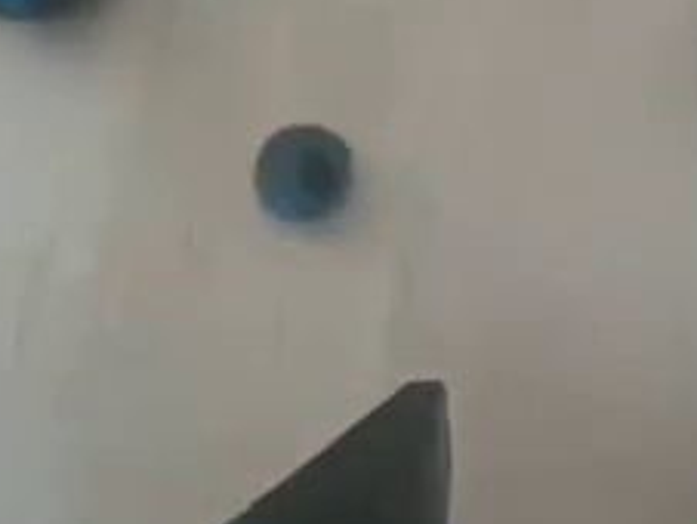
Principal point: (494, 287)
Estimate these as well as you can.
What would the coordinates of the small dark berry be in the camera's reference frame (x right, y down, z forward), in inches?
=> (-1.2, -0.7, 6.1)
